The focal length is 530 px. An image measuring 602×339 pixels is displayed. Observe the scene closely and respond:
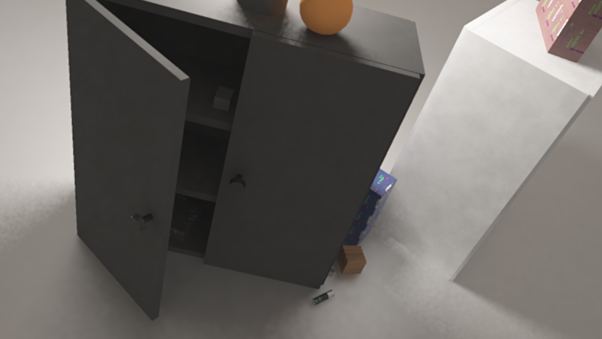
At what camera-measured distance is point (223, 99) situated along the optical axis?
0.841 m

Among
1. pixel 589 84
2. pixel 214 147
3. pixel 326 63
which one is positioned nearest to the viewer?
pixel 326 63

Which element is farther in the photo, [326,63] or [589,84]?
[589,84]

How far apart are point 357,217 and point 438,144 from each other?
0.756 feet

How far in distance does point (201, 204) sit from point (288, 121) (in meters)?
0.427

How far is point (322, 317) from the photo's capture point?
1040 mm

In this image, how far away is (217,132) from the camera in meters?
1.057

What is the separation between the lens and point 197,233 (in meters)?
1.093

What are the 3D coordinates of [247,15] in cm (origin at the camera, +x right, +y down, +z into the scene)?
(-7.6, -22.0, 74.8)

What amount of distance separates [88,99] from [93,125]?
0.043 meters

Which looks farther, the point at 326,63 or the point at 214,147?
the point at 214,147

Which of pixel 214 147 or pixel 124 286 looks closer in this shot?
pixel 124 286

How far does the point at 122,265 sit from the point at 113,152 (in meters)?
0.251

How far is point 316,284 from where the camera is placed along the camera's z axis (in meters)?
1.073

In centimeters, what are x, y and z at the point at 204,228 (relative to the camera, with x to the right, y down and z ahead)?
(-20.3, 12.3, 110.7)

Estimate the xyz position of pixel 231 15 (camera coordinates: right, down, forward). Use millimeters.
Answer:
(-97, -215, 735)

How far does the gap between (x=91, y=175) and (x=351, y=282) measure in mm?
566

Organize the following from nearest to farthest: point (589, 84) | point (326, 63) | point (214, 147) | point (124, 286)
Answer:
point (326, 63), point (589, 84), point (124, 286), point (214, 147)

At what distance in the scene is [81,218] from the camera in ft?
3.211

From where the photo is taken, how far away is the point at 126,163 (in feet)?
2.518

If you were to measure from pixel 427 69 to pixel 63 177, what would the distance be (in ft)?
4.231

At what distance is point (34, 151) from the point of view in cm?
115.9

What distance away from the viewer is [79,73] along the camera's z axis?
0.755m
